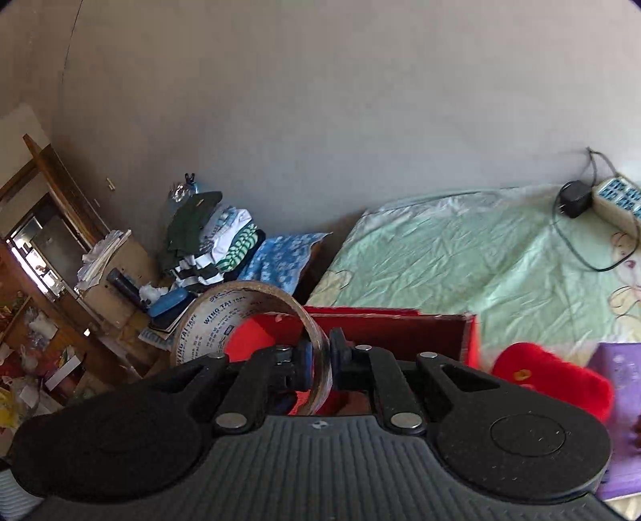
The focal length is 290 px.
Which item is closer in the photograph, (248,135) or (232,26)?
(232,26)

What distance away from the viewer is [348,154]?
0.630m

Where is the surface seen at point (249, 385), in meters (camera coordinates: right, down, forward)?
(-0.018, 0.032, 0.070)

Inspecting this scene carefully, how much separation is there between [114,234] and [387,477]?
4.721ft

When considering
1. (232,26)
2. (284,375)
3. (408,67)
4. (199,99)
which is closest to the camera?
(284,375)

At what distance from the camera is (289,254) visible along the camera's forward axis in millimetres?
728

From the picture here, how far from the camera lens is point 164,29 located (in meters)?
0.554

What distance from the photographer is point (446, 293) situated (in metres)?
0.406

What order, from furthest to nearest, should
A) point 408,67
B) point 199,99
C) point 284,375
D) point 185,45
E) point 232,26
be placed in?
point 199,99
point 185,45
point 232,26
point 408,67
point 284,375

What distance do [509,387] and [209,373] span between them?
81 mm

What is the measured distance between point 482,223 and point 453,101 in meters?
0.224

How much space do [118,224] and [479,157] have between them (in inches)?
83.58

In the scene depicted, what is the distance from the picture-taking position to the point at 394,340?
0.282 m

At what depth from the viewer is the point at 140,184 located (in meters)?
1.185

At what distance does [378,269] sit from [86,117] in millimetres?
1582

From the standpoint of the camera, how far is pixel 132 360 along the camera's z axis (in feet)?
3.798

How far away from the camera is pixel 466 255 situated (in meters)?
0.443

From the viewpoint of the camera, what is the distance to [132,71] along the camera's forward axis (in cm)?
71.1

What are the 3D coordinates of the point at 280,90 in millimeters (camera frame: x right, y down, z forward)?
(-91, -375, 584)

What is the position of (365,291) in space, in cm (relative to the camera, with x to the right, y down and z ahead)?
(7.3, 5.2, 49.5)

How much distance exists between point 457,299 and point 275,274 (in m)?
0.426

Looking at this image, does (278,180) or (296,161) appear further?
(278,180)

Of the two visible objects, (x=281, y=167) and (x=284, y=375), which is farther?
(x=281, y=167)
